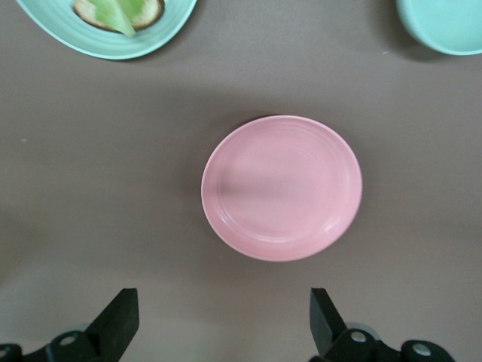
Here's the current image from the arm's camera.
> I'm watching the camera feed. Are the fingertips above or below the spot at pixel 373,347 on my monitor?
The fingertips appear above the spot at pixel 373,347 in the photo.
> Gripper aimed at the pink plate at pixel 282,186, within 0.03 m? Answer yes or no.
No
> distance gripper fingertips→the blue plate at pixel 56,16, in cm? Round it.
That's about 33 cm.
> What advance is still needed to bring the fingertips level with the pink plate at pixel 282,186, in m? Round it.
0.22 m.
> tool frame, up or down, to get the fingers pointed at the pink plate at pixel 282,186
Go up.
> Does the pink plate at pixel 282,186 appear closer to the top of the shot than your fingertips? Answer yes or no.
Yes.
